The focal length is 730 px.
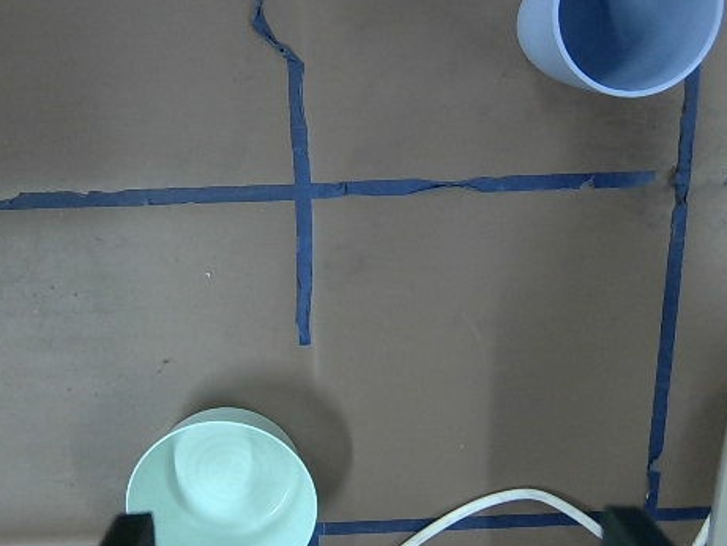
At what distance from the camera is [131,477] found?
44.6 cm

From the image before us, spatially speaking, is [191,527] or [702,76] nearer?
[702,76]

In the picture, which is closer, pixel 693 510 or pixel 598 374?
pixel 598 374

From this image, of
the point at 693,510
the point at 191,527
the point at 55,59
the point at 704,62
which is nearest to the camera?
the point at 55,59

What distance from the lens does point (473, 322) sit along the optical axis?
0.479 meters

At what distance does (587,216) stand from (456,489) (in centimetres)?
20.6

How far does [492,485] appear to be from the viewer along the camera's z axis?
1.680 feet

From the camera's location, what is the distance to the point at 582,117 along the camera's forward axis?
17.64 inches

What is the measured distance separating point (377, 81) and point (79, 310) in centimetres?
23.6

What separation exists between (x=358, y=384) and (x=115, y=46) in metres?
0.259

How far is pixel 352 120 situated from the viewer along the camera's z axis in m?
0.438

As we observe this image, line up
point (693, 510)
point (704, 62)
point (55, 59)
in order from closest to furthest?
point (55, 59) < point (704, 62) < point (693, 510)

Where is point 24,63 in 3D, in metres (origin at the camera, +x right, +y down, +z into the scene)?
(-0.199, -0.123, 0.416)

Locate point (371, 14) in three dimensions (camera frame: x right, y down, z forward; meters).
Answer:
(0.005, -0.150, 0.422)

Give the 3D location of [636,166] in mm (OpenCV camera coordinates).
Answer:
(168, -66, 458)

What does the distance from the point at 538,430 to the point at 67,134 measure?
359mm

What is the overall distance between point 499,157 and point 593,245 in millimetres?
85

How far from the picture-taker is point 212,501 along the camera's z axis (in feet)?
1.637

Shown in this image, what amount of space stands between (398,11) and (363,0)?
21 mm

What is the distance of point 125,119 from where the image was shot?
428 millimetres

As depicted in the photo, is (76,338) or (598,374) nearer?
(76,338)

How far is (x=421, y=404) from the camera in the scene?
0.492 m

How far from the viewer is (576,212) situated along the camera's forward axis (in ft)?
1.520
